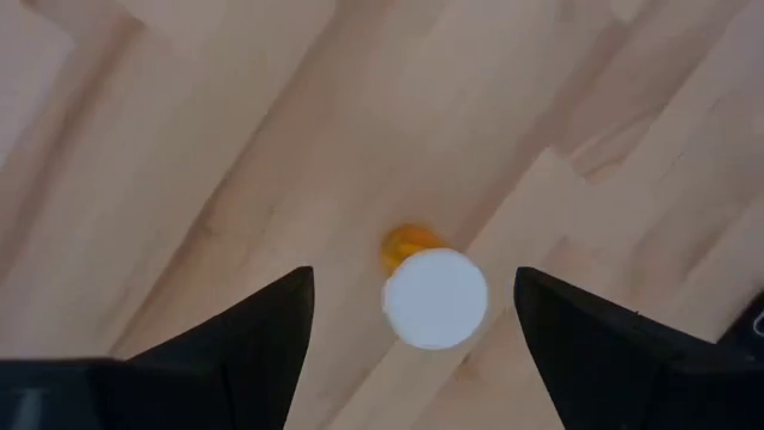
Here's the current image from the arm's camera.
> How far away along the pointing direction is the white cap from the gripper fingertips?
0.051 m
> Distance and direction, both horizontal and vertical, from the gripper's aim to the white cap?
right by 0.012 m, down by 0.030 m
